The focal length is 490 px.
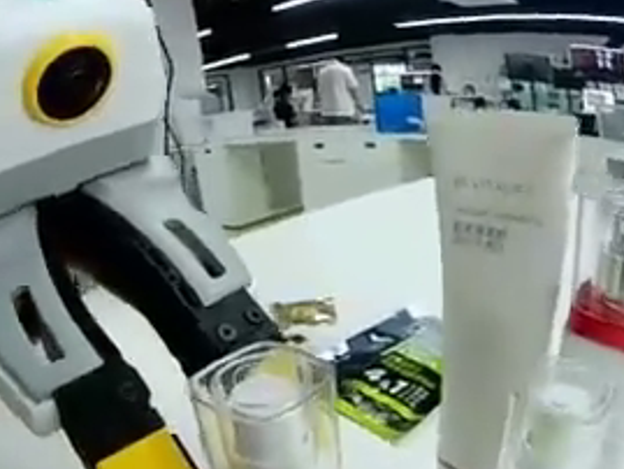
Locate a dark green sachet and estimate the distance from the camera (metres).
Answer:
[393, 384], 0.331 metres

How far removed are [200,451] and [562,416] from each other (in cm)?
23.7

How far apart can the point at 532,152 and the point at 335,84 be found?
4964 millimetres

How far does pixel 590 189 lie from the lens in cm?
15.1

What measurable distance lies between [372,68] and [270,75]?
1282 mm

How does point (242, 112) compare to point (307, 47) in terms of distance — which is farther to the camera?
point (307, 47)

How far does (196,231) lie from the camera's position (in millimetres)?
161

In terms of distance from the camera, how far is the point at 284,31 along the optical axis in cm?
590.0

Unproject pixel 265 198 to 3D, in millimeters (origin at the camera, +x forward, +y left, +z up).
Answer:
(4182, 386, 310)

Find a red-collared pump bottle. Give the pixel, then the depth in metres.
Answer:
[620,349], 0.132 metres

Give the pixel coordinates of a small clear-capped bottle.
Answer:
(543, 458)

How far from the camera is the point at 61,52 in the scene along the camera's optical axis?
0.351 feet

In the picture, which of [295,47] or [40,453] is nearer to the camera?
[40,453]

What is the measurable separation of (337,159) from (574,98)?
3589mm

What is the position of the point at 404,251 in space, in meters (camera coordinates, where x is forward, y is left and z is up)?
(0.642, -0.122, -0.020)

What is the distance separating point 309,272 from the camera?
0.597m

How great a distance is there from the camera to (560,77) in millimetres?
5060

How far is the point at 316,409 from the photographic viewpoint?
0.102m

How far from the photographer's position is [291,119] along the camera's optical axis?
4971mm

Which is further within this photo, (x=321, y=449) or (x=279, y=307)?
(x=279, y=307)

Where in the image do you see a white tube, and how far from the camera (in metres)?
(497, 314), 0.178 metres
